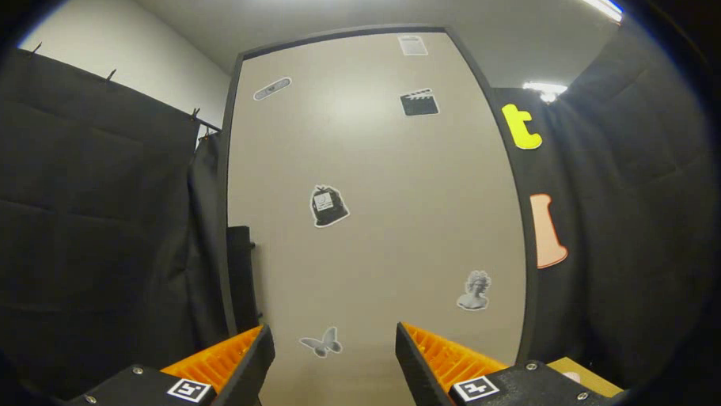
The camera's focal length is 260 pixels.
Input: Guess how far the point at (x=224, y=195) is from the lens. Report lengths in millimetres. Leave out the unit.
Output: 309
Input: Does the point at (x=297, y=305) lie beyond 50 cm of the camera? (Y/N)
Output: N.
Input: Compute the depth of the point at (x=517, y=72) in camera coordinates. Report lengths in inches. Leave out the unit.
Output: 75.0
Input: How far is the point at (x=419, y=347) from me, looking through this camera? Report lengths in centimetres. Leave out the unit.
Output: 11.8
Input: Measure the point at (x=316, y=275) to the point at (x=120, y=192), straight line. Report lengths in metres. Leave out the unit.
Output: 1.129
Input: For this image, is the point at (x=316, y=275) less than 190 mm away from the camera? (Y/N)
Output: N.
